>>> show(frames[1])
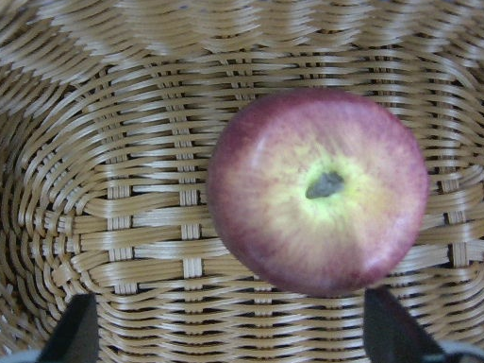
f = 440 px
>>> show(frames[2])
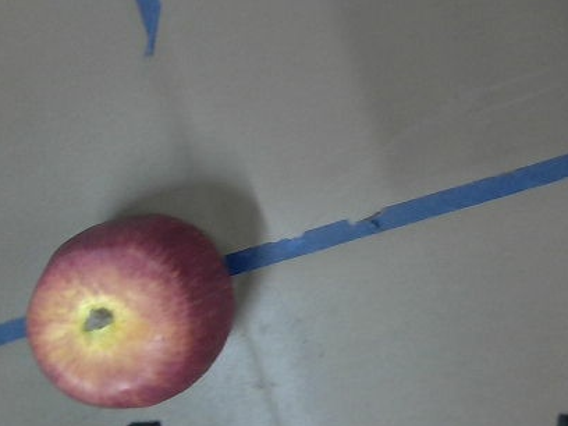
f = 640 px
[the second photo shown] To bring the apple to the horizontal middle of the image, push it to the right.
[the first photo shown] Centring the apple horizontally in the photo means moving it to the left.
